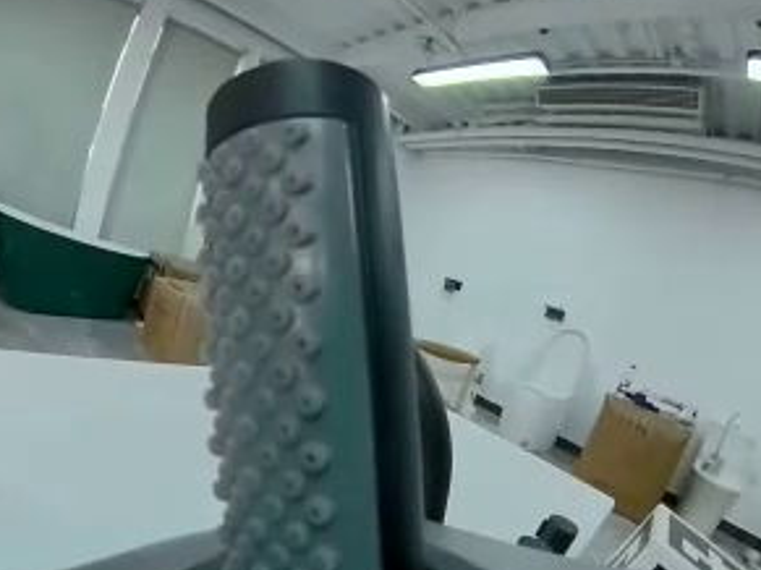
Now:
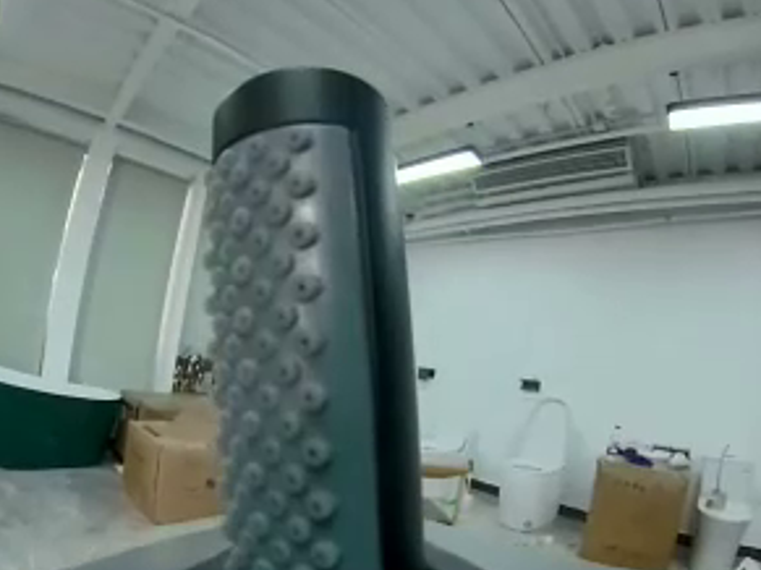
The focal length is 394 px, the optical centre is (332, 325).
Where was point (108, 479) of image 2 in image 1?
[127, 333]
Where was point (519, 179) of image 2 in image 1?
[584, 99]
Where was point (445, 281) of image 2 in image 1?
[492, 195]
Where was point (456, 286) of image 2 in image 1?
[501, 202]
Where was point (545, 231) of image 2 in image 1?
[600, 162]
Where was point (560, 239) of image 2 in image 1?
[615, 173]
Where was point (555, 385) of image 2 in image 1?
[579, 318]
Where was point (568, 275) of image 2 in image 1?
[615, 212]
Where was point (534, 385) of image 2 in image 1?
[559, 314]
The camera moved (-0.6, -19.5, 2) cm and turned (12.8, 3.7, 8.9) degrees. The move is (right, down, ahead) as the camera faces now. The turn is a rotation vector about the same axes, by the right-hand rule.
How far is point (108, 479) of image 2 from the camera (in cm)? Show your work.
Match in image 1: (127, 333)
Lens distortion: too large to triangulate
Depth ≈ 232.1 cm
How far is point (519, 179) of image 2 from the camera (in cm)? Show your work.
Match in image 1: (584, 99)
Lens distortion: too large to triangulate
Depth ≈ 288.8 cm
